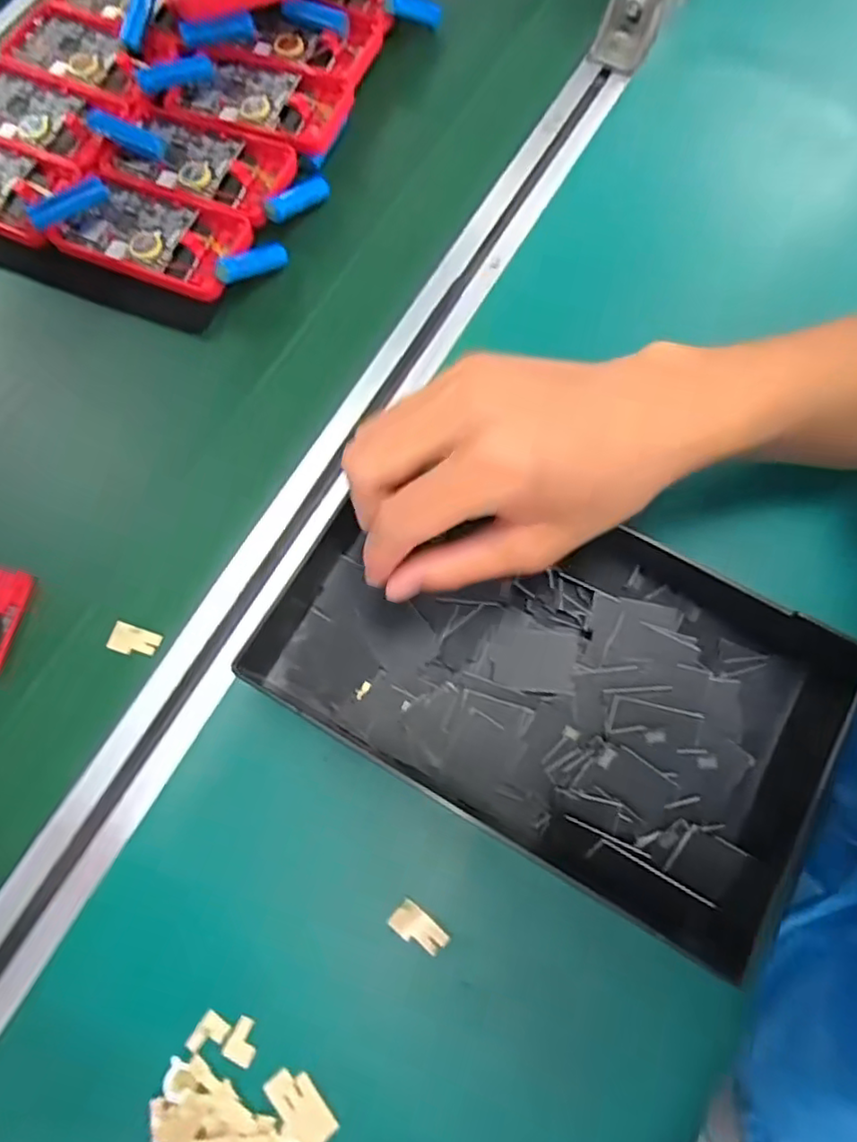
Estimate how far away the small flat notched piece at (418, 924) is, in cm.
31.9
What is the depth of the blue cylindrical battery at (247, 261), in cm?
42.0
